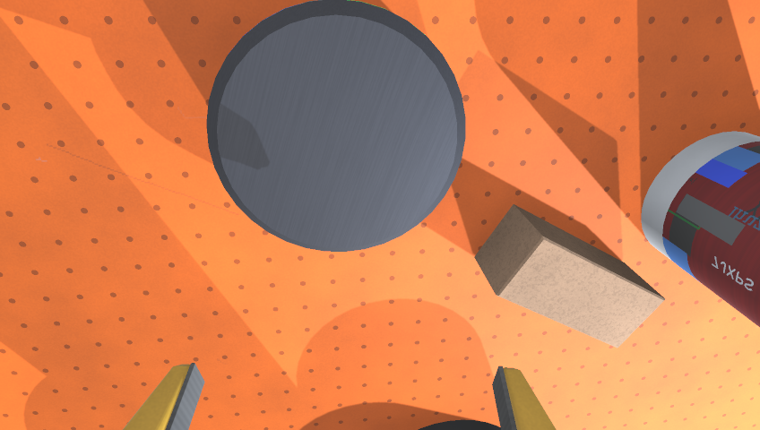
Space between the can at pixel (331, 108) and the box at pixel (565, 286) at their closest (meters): 0.045
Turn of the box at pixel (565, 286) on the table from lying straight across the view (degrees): 30
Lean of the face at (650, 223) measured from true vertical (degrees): 0
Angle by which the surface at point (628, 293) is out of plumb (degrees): 90
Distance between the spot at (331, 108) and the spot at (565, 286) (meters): 0.122
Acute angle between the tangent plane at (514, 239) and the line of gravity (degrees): 0
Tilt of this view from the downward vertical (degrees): 27
